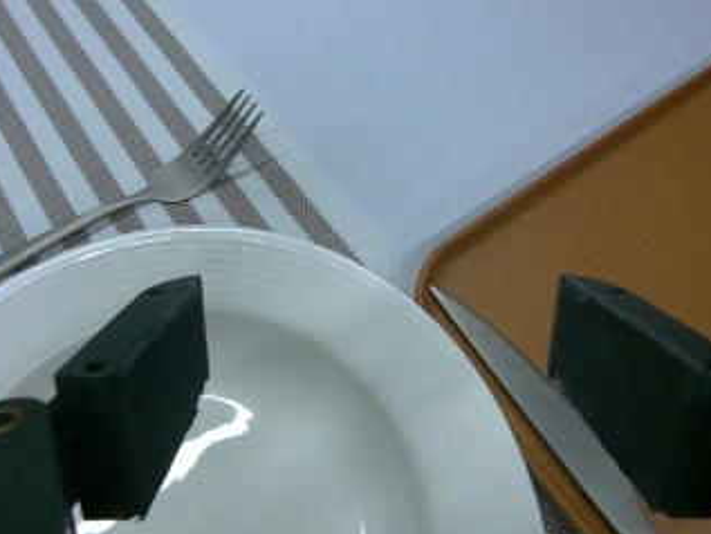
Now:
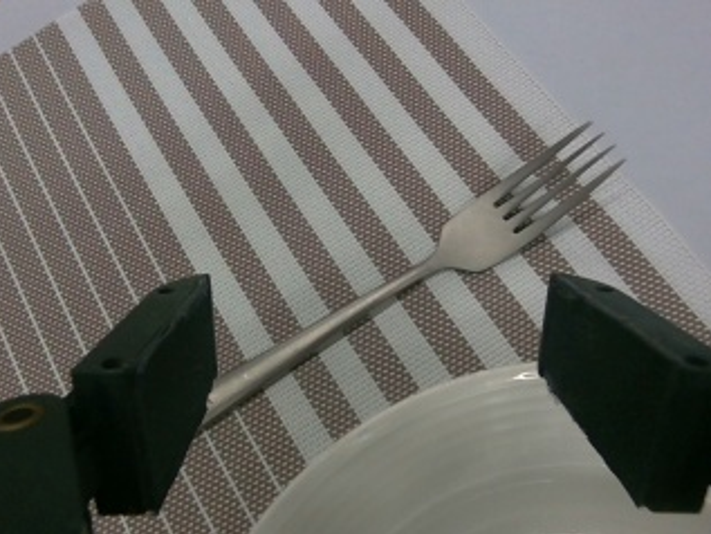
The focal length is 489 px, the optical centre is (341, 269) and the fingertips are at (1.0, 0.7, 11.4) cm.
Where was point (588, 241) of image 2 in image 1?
[262, 180]
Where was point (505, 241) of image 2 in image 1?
[198, 179]
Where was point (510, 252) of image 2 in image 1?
[201, 187]
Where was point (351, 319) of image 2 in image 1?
[69, 234]
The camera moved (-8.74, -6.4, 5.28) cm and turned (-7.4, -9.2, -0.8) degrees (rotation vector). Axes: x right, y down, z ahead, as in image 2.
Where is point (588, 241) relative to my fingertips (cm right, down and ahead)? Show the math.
Same point in image 1: (262, 180)
Lens distortion: small
Without the rotation = (262, 180) rotated by (7.4, 9.2, 0.8) degrees = (342, 114)
Parallax in x = 342 - 588 = -246 px
Pixels from centre = 342 - 341 = 1 px
Depth = (focal length * move right - pixels from centre * move ahead) / parallax = (489 * (-8.74) - 1 * 5.28) / (-246) = (-4273.86 - 5.28) / (-246) = -4279.14 / (-246) = 17.4 cm
Right of the camera = (x - centre x) * depth / focal length = (588 - 341) * 17.4 / 489 = 8.8 cm
Down from the camera = (y - centre y) * depth / focal length = (241 - 269) * 17.4 / 489 = -1.0 cm
Offset = (right, down, depth) - fingertips = (8.8, -1.0, 17.4) - (1.0, 0.7, 11.4) = (7.8, -1.7, 6.0) cm
Would closing now pinch that exact spot? no
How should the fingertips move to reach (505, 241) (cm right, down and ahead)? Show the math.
Same point in image 1: (198, 179)
Lens distortion: small
Without the rotation = (198, 179) rotated by (7.4, 9.2, 0.8) degrees = (279, 114)
Parallax in x = 279 - 505 = -226 px
Pixels from centre = 279 - 341 = -62 px
Depth = (focal length * move right - pixels from centre * move ahead) / parallax = (489 * (-8.74) - (-62) * 5.28) / (-226) = (-4273.86 - (-327.36)) / (-226) = -3946.5 / (-226) = 17.5 cm
Right of the camera = (x - centre x) * depth / focal length = (505 - 341) * 17.5 / 489 = 5.9 cm
Down from the camera = (y - centre y) * depth / focal length = (241 - 269) * 17.5 / 489 = -1.0 cm
Offset = (right, down, depth) - fingertips = (5.9, -1.0, 17.5) - (1.0, 0.7, 11.4) = (4.9, -1.7, 6.1) cm
Would closing now pinch that exact spot? no
